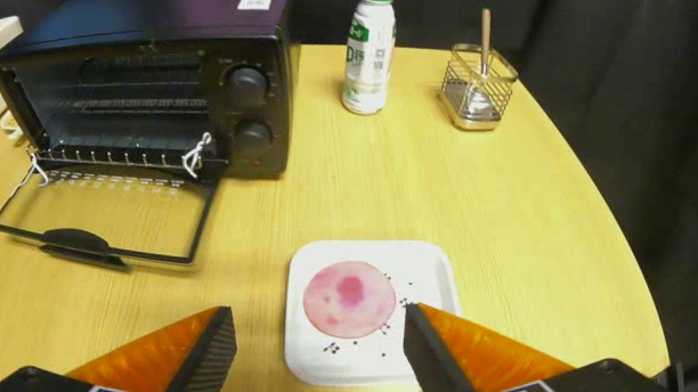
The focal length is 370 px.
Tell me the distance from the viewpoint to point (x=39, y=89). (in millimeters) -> Around 319mm.
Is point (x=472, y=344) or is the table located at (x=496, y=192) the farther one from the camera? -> It would be the table located at (x=496, y=192).
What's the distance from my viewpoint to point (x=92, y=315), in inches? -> The camera is 11.3in from point (x=92, y=315).
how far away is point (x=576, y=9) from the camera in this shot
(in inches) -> Depth: 28.1in.
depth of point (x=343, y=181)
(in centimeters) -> Looks like 43.3cm.
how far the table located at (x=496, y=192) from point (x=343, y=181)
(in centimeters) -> About 18.7cm apart.
